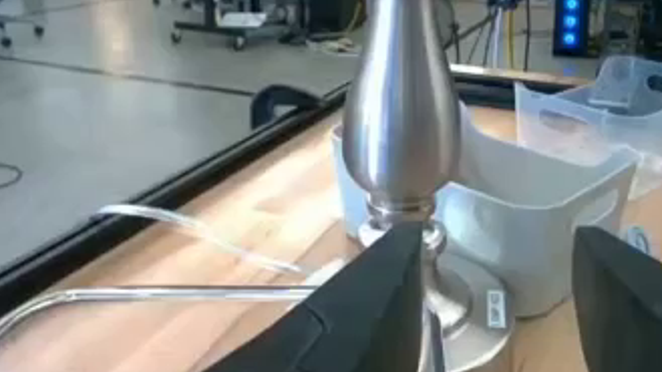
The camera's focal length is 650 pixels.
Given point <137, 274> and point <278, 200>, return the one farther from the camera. For point <137, 274> versus point <278, 200>, the deeper object is point <278, 200>.
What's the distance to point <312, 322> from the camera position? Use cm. The range from the camera to point <312, 322> is 7.4cm.
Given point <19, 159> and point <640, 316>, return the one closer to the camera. Looking at point <19, 159> and point <640, 316>, what sits nearer the lens is point <640, 316>.
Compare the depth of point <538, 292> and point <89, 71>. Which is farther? Looking at point <538, 292> and point <89, 71>, the one further back is point <89, 71>.
